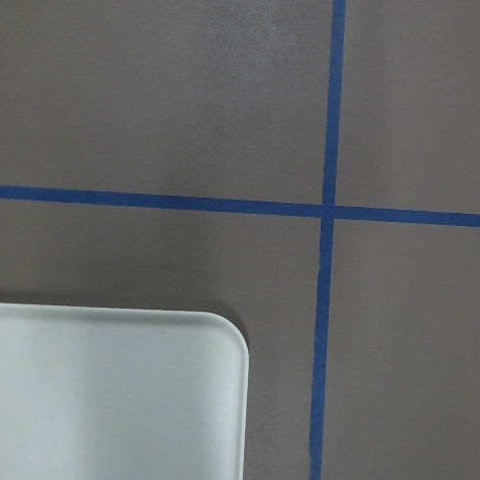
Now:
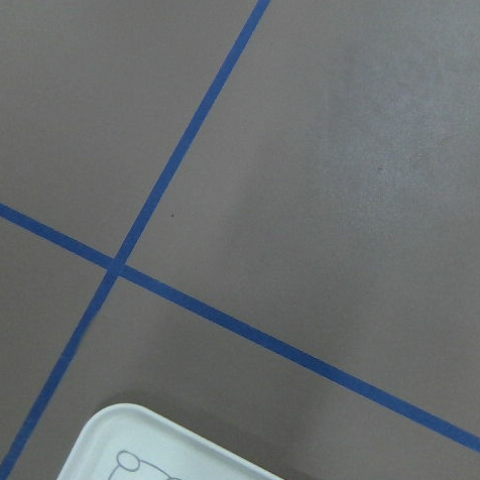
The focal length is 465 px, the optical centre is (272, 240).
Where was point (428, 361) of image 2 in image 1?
[131, 147]
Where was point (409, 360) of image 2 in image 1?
[114, 153]
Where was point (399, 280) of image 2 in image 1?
[78, 82]
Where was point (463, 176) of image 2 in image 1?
out of view
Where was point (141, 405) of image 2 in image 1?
out of view
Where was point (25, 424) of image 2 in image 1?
out of view
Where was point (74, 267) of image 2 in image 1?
out of view
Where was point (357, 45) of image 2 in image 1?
out of view
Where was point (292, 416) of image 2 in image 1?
[21, 248]
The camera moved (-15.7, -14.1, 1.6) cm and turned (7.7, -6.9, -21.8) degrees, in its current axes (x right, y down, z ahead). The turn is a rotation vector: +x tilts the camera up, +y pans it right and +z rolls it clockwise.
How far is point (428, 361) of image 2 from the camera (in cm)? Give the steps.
Match in image 1: (131, 147)
Lens distortion: small
With the camera's turn undone = (131, 147) rotated by (-7.7, 6.9, 21.8) degrees = (222, 178)
Parallax in x = 222 - 428 = -206 px
Pixels from centre = 222 - 272 = -50 px
Depth = (focal length · move right - pixels from centre · move ahead) / parallax = (465 · (-15.7) - (-50) · 1.6) / (-206) = (-7300.5 - (-80)) / (-206) = -7220.5 / (-206) = 35.1 cm
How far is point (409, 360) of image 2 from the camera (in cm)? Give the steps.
Match in image 1: (114, 153)
Lens distortion: small
With the camera's turn undone = (114, 153) rotated by (-7.7, 6.9, 21.8) degrees = (205, 177)
Parallax in x = 205 - 409 = -204 px
Pixels from centre = 205 - 272 = -67 px
Depth = (focal length · move right - pixels from centre · move ahead) / parallax = (465 · (-15.7) - (-67) · 1.6) / (-204) = (-7300.5 - (-107.2)) / (-204) = -7193.3 / (-204) = 35.3 cm
